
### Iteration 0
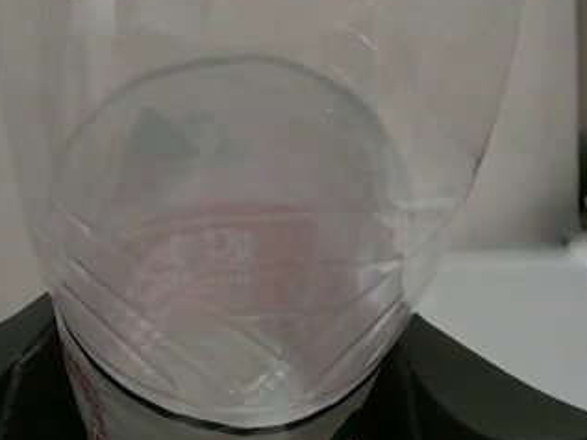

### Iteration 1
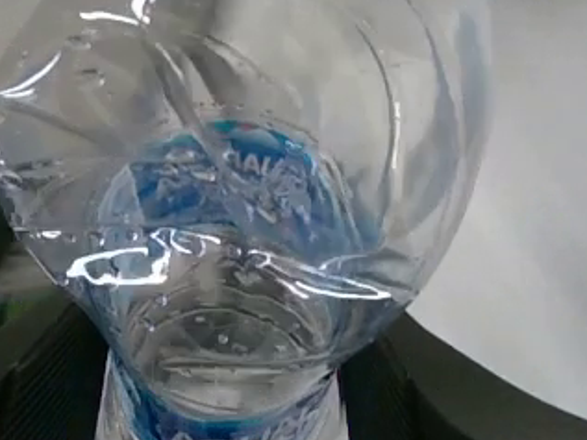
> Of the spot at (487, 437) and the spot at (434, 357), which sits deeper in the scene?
spot at (434, 357)
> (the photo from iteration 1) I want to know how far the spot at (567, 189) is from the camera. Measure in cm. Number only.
37.5
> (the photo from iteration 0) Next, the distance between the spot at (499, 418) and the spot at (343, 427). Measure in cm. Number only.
3.9
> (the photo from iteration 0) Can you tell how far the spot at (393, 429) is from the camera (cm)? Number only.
9.8
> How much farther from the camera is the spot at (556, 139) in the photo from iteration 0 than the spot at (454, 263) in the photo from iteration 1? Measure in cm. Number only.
31.7
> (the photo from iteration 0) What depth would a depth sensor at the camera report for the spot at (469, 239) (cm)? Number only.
78.6
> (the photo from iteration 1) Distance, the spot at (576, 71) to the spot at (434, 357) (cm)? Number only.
30.6
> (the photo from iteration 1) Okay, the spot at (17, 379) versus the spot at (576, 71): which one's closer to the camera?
spot at (17, 379)
